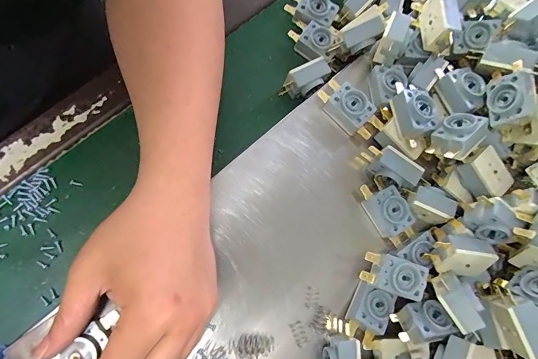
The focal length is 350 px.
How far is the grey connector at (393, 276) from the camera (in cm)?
26.0
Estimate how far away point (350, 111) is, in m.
0.289
